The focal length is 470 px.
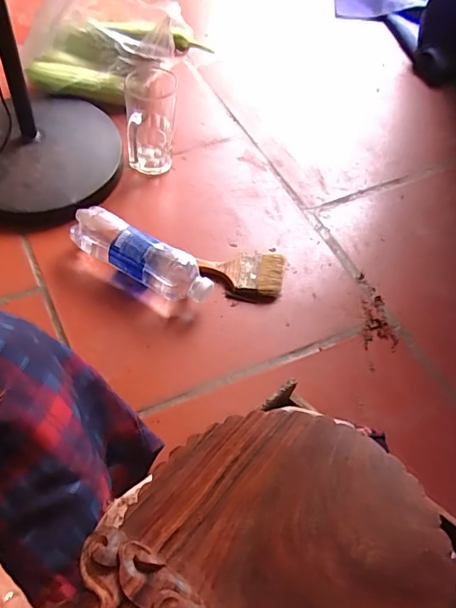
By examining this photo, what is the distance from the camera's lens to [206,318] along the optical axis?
0.624 m

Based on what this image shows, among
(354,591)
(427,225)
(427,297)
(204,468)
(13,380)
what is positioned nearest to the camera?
(354,591)

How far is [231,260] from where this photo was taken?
66.7 cm

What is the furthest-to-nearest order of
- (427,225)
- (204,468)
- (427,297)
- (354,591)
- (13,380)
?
(427,225) → (427,297) → (13,380) → (204,468) → (354,591)

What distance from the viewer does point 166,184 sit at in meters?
0.781

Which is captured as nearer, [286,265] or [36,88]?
[286,265]

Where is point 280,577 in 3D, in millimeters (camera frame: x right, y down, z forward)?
(27, 143, 232)

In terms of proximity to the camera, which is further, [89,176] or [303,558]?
[89,176]

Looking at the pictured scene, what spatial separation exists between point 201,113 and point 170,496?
2.538ft

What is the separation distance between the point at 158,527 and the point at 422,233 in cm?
63.2

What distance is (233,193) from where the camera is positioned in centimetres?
77.2

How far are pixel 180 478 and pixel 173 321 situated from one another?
347 millimetres

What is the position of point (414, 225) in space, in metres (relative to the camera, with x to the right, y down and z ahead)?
(0.273, -0.108, 0.766)

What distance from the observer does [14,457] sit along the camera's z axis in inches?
13.13

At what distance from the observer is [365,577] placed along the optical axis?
0.751 ft

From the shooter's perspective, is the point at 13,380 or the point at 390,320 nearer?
the point at 13,380

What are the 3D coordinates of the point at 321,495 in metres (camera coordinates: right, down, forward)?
(0.051, 0.108, 0.257)

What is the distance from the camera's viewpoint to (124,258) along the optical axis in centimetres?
60.5

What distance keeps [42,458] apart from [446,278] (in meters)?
0.581

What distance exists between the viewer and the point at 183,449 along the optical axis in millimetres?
292

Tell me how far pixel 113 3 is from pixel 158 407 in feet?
2.228

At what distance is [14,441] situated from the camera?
33.0 cm

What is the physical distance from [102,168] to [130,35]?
0.773 ft
